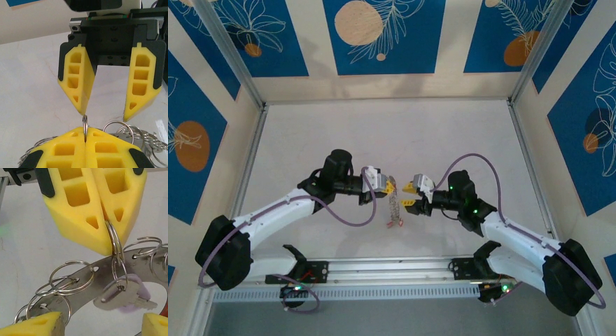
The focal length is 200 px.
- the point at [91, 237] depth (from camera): 9.0 centimeters
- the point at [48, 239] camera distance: 41.1 centimeters
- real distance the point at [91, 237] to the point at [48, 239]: 33.0 centimeters
